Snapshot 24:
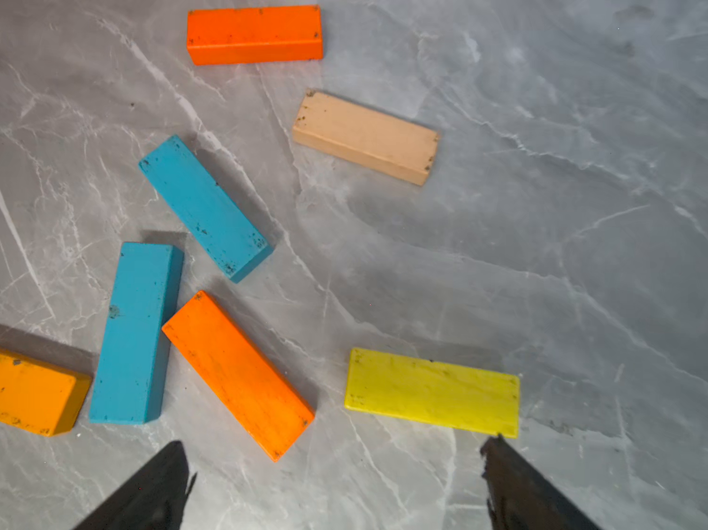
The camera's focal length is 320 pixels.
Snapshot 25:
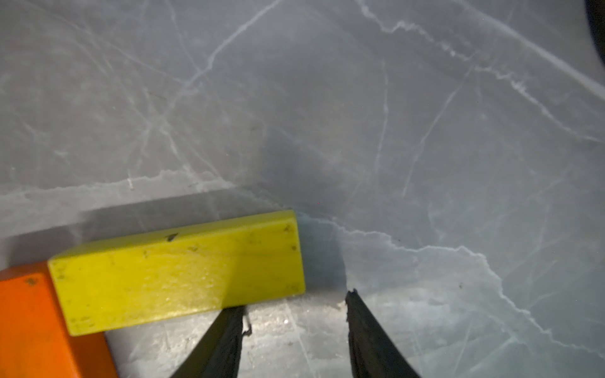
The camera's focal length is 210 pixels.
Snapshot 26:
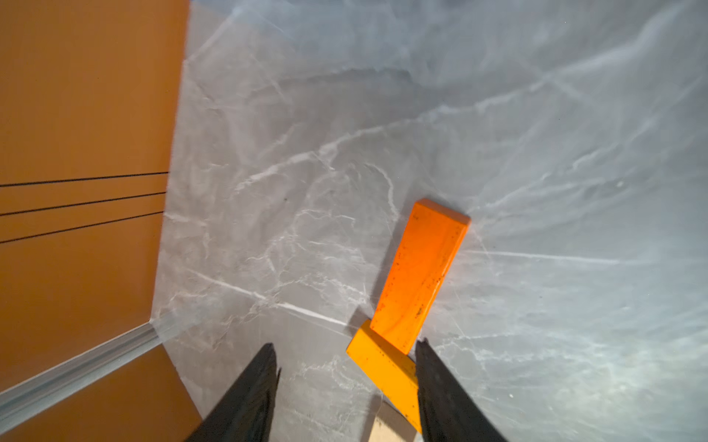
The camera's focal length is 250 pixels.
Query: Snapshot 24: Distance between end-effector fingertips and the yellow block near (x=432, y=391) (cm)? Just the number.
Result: 8.6
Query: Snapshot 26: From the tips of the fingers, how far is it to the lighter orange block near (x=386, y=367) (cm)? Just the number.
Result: 9.3
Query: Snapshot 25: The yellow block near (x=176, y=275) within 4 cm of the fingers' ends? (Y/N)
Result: N
